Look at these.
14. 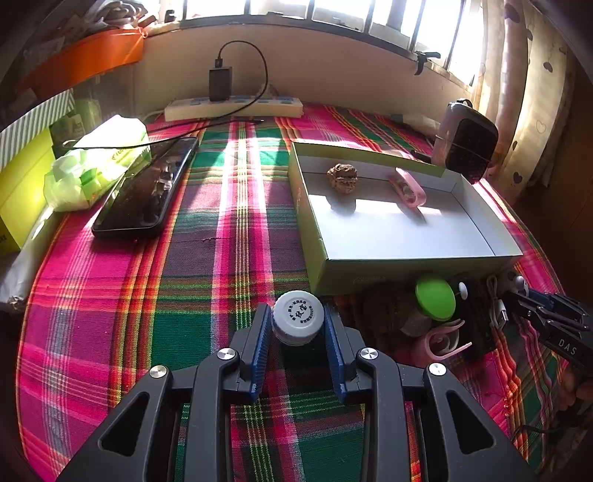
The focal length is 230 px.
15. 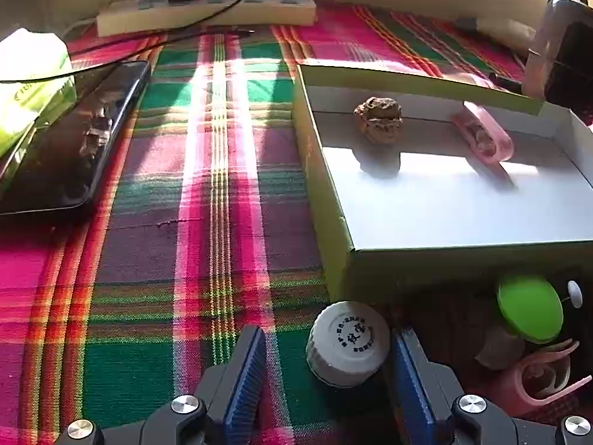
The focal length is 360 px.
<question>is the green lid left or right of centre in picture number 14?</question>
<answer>right</answer>
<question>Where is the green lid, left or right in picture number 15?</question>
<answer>right</answer>
